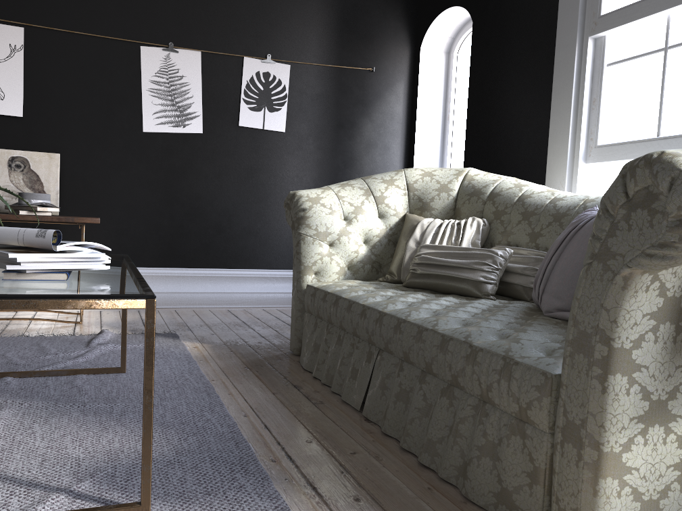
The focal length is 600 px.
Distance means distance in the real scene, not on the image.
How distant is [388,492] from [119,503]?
73cm

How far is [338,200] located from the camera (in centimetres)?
348

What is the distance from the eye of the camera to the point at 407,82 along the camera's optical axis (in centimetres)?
560

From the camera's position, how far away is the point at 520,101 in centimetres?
419

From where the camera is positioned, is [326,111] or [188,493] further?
[326,111]

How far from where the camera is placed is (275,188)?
205 inches

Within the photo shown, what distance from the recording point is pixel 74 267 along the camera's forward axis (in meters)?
1.66

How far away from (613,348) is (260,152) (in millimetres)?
4173

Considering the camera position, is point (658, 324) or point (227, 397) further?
point (227, 397)

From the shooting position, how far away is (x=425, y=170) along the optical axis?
365cm

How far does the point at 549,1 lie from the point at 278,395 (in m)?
3.10

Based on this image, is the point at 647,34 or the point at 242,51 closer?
the point at 647,34

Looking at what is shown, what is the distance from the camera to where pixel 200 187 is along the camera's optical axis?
4961 millimetres

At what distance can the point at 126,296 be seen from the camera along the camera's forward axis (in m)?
1.45

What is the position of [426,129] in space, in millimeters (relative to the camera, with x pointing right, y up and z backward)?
(800, 1174, -5608)

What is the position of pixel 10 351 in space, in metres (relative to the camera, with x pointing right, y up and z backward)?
(-1.74, -0.50, -3.14)

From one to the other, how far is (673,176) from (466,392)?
3.06ft

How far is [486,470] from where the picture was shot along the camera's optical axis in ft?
5.42

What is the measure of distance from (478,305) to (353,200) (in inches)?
49.2

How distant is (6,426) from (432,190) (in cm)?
244

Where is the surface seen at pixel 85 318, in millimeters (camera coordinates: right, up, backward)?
(-1803, -446, -4227)

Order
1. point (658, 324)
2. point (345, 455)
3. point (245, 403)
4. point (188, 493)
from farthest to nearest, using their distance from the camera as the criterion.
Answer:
point (245, 403) > point (345, 455) > point (188, 493) > point (658, 324)

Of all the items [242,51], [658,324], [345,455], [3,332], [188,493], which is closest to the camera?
[658,324]
